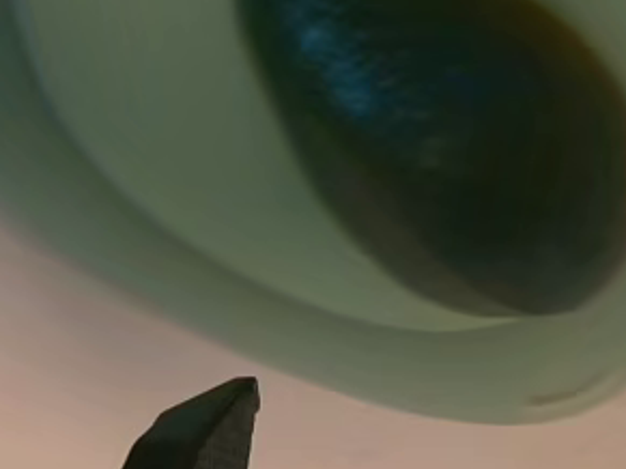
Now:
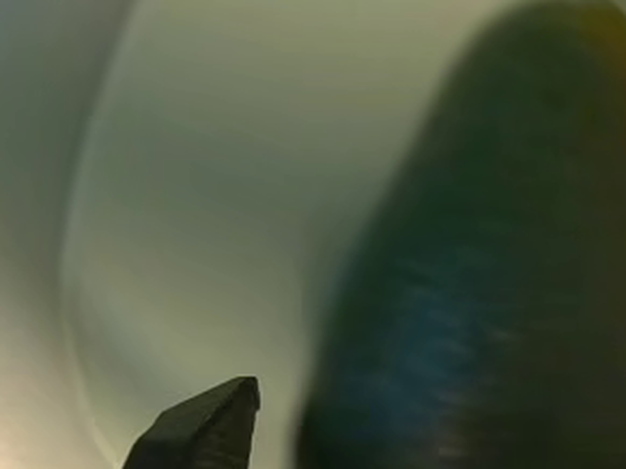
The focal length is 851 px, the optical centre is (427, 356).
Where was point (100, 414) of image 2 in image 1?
[74, 156]
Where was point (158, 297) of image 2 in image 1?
[104, 34]
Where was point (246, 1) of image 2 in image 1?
out of view
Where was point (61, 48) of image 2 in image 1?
out of view
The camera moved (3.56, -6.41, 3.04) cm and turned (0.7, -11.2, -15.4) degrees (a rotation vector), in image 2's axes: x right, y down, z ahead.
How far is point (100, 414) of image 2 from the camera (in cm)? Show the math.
Match in image 1: (74, 156)
Lens distortion: small
Without the rotation = (74, 156) rotated by (-0.7, 11.2, 15.4) degrees = (315, 117)
Disparity in y = 117 - 414 = -297 px
Pixels from centre = 117 - 356 = -239 px
Depth = (focal length · move down - pixels from centre · move ahead) / disparity = (851 · (-6.41) - (-239) · 3.04) / (-297) = (-5454.91 - (-726.56)) / (-297) = -4728.35 / (-297) = 15.9 cm
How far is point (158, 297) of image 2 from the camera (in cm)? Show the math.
Match in image 1: (104, 34)
Lens distortion: small
Without the rotation = (104, 34) rotated by (-0.7, 11.2, 15.4) degrees = (372, 10)
Disparity in y = 10 - 297 = -287 px
Pixels from centre = 10 - 356 = -346 px
Depth = (focal length · move down - pixels from centre · move ahead) / disparity = (851 · (-6.41) - (-346) · 3.04) / (-287) = (-5454.91 - (-1051.84)) / (-287) = -4403.07 / (-287) = 15.3 cm
